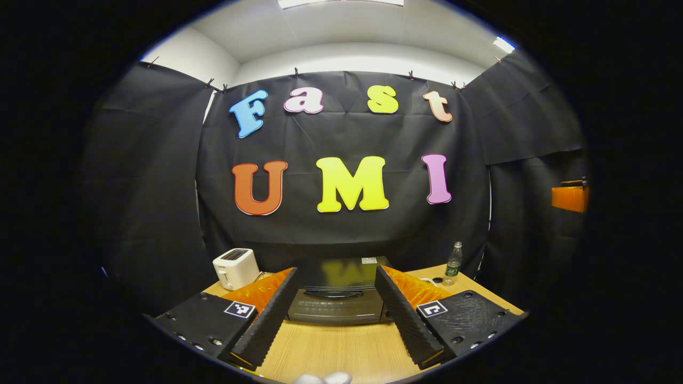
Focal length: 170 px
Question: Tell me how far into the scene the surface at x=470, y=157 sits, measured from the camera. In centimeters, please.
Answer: Approx. 71.3 cm.

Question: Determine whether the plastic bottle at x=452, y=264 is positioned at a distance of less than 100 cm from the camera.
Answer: Yes.

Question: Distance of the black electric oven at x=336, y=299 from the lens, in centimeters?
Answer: Approx. 30.7 cm.

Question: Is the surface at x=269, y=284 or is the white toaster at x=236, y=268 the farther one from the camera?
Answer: The white toaster at x=236, y=268.

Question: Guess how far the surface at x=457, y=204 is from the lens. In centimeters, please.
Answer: Approx. 72.8 cm.

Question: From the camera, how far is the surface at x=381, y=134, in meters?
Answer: Approx. 0.770 m.

